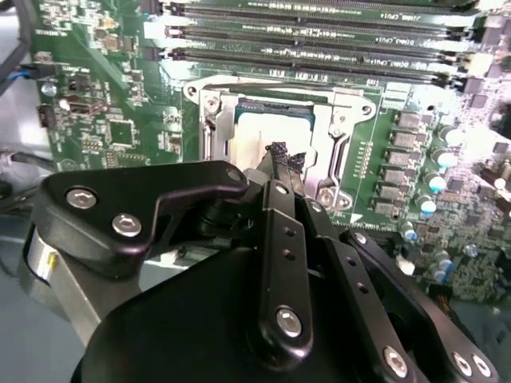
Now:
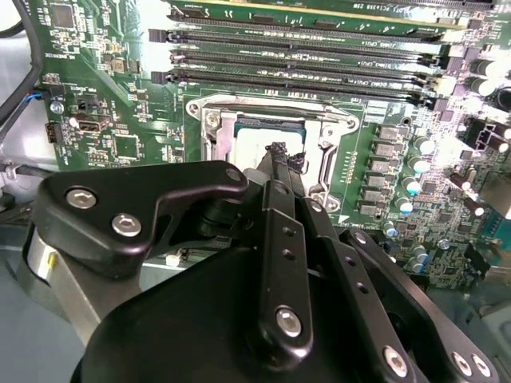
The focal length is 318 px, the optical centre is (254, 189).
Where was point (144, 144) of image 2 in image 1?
[139, 130]
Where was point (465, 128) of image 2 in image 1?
[500, 116]
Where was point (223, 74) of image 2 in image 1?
[223, 52]
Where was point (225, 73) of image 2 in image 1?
[226, 50]
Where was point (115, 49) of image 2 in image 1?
[108, 25]
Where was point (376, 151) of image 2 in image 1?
[395, 141]
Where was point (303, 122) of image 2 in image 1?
[311, 107]
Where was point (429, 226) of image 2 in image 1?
[454, 229]
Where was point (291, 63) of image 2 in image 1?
[299, 39]
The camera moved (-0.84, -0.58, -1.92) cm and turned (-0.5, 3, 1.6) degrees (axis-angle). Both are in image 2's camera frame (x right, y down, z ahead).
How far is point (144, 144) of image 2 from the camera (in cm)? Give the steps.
In image 1: (139, 130)
Lens distortion: small
Without the rotation = (139, 130) rotated by (0.5, -3, -1.6) degrees = (118, 129)
Disparity in x = 118 − 144 = -26 px
Pixels from centre = 118 − 254 = -136 px
Depth = (focal length × move right − pixels from centre × move ahead) / disparity = (318 × (-0.84) − (-136) × (-1.92)) / (-26) = (-267.12 − 261.12) / (-26) = -528.24 / (-26) = 20.3 cm
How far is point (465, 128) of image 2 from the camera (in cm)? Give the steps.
In image 1: (500, 116)
Lens distortion: small
Without the rotation = (500, 116) rotated by (0.5, -3, -1.6) degrees = (473, 109)
Disparity in y = 109 − 128 = -19 px
Pixels from centre = 109 − 189 = -80 px
Depth = (focal length × move down − pixels from centre × move ahead) / disparity = (318 × (-0.58) − (-80) × (-1.92)) / (-19) = (-184.44 − 153.6) / (-19) = -338.04 / (-19) = 17.8 cm
